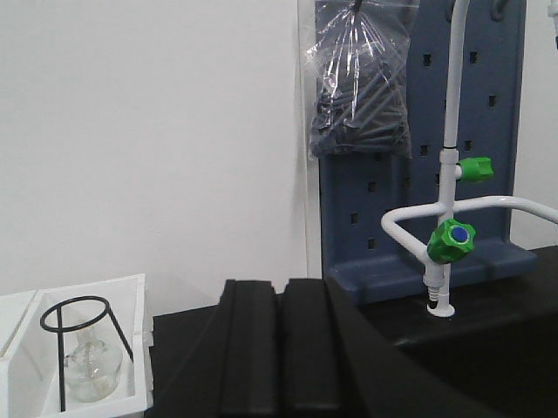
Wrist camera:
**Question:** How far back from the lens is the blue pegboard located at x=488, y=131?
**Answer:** 81.5 centimetres

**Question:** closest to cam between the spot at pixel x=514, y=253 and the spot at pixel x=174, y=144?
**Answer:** the spot at pixel x=174, y=144

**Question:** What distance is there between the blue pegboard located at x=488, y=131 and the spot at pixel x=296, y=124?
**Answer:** 36.7 centimetres

